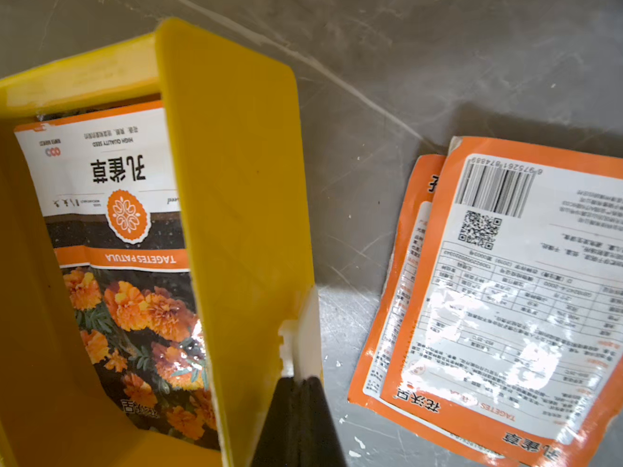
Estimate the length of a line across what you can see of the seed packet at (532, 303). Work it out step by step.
Actual span: about 16.9 cm
Edges: (466, 439), (605, 157)
Span in pixels = sqrt((605 - 466)^2 + (439 - 157)^2) = 314 px
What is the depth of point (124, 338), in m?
0.183
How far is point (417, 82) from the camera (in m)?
0.167
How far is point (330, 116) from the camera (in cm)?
19.0
